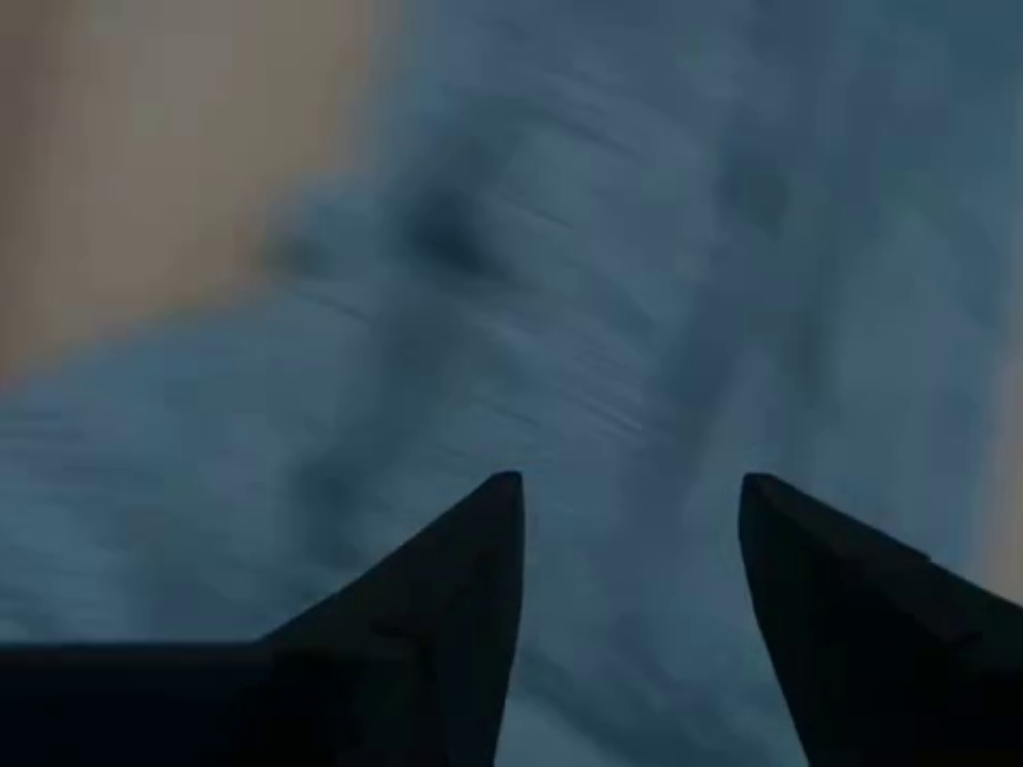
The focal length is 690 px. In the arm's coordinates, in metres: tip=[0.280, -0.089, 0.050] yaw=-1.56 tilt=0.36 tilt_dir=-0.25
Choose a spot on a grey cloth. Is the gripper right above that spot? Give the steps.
Grey cloth: pixel (646, 286)
Where the gripper would land: (600, 469)
Offset right in the image ≈ 0.010 m
Offset up in the image ≈ 0.043 m
Image right, in the arm's axes = (cos(yaw), sin(yaw)) = (cos(-1.56), sin(-1.56)) = (0.011, -1.000)
Image up, in the arm's axes = (-sin(yaw), cos(yaw)) = (1.000, 0.011)
Move = offset right × image right + offset up × image up = 0.010 × (0.011, -1.000) + 0.043 × (1.000, 0.011) = (0.043, -0.010) m
New position = tip + move = (0.280, -0.089) + (0.043, -0.010) = (0.323, -0.099) m
Length of the move = √(0.043² + (-0.010)²) = 0.044 m
Lined up (within 0.02 m)? 0.044 ≥ 0.02, so no
